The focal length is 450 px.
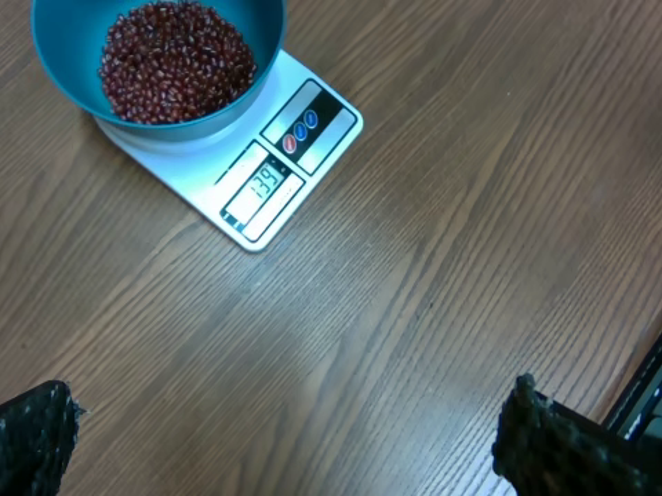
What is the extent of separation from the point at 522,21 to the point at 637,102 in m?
0.133

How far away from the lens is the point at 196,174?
0.350 meters

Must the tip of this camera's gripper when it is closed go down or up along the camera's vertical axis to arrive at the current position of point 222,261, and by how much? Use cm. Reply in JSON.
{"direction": "up", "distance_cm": 2.3}

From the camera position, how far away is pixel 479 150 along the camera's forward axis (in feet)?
1.355

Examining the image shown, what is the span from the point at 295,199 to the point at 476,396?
0.713ft

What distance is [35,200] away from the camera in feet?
1.147

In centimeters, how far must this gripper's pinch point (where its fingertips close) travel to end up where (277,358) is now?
26.9

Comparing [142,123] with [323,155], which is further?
[323,155]

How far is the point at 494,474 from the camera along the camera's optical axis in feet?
1.194

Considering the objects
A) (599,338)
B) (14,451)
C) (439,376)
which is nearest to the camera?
(14,451)

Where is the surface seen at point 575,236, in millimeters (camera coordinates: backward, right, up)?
(-410, 214, 10)

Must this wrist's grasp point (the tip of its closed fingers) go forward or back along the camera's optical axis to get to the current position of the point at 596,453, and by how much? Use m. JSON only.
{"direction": "back", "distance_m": 0.024}

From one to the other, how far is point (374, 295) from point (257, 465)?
0.530ft

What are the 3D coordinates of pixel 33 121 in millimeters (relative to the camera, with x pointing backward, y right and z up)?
(-361, -255, 108)

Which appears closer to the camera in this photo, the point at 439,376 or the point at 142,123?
the point at 142,123

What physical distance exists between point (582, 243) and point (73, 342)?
436 mm

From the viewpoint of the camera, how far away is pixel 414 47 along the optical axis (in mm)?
424

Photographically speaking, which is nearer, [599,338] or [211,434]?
[211,434]

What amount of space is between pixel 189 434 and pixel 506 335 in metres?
0.269

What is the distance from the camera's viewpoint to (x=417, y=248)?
1.275 ft

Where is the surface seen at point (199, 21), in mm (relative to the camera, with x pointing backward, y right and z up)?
(-346, -104, 180)

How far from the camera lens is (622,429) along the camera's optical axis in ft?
1.238

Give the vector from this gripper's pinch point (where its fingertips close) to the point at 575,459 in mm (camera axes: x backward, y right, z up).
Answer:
(19, 48, 0)

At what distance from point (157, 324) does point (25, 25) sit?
0.295 m

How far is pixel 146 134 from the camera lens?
0.289 metres

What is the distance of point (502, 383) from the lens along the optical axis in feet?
1.239

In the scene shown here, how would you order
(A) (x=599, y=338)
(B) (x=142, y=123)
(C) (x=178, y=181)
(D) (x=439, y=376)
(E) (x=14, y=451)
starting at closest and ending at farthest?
(E) (x=14, y=451)
(B) (x=142, y=123)
(C) (x=178, y=181)
(D) (x=439, y=376)
(A) (x=599, y=338)
